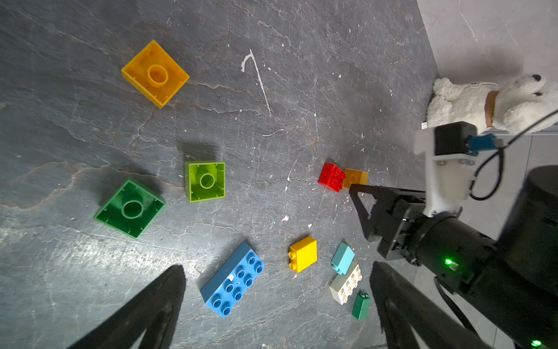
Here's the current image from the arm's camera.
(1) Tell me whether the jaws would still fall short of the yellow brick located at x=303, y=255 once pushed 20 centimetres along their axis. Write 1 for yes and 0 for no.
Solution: 0
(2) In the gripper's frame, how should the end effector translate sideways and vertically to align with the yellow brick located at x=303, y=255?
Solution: 3.4 centimetres to the right, 13.5 centimetres down
